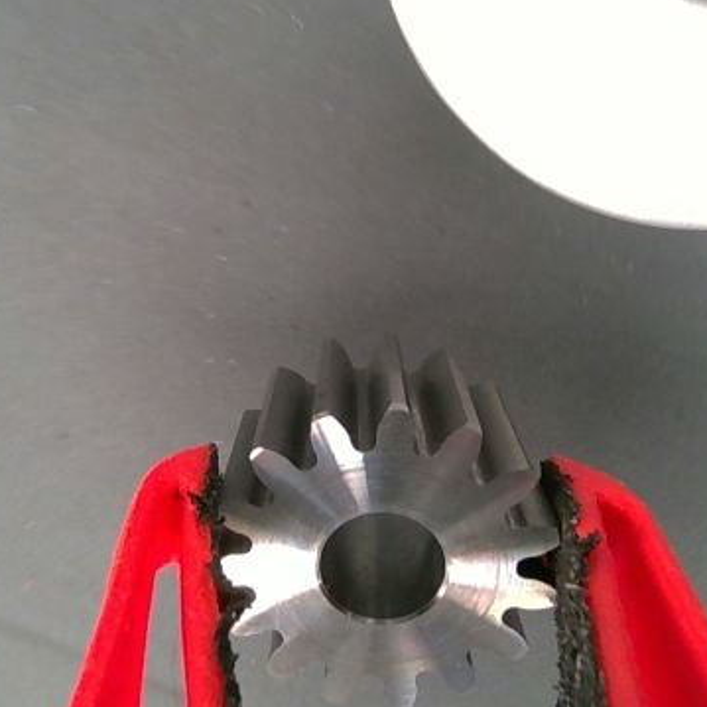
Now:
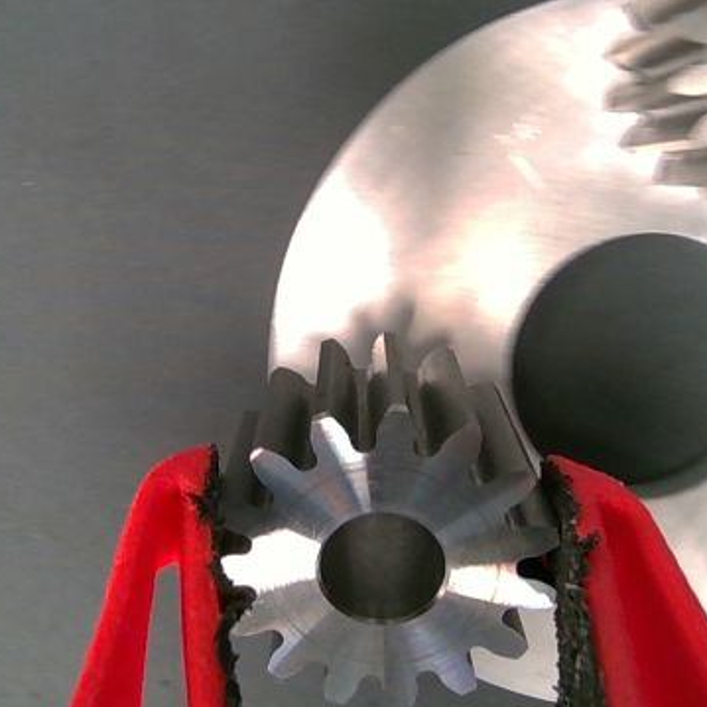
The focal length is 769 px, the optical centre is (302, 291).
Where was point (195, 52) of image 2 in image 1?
out of view
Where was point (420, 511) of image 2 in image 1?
moved
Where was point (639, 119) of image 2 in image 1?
out of view
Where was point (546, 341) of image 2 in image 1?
out of view
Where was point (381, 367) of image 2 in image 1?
on the gripper
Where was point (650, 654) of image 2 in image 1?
on the gripper
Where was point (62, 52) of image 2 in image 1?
out of view
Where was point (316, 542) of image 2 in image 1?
moved
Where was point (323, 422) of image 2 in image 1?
on the gripper
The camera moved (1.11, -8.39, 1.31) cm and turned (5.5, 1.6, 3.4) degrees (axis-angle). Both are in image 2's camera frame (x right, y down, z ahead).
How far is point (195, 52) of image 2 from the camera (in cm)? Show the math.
Same point in image 1: out of view, so can't triangulate
Depth ≈ 14.1 cm
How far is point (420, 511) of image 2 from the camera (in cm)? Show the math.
Same point in image 1: it moved, so can't triangulate
Depth ≈ 8.7 cm
